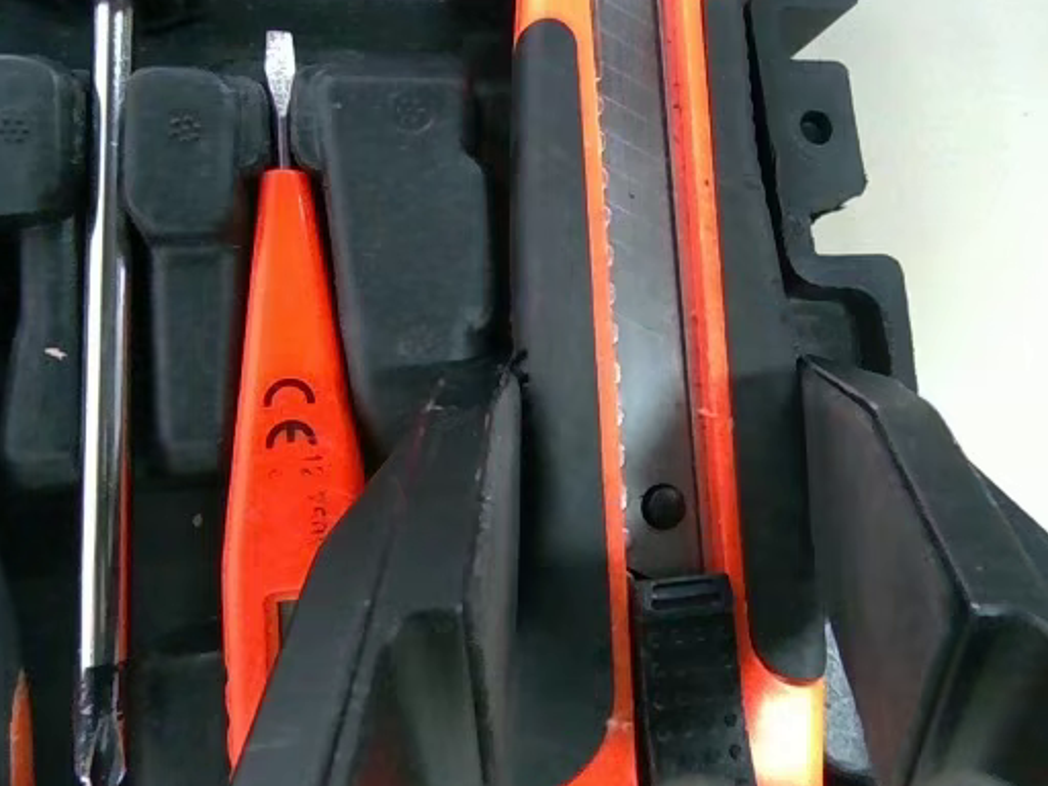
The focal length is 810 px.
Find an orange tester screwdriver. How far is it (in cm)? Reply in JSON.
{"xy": [295, 471], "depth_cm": 9.2}
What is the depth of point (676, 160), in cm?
11.1
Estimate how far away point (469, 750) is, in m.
0.066
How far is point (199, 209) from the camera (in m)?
0.094
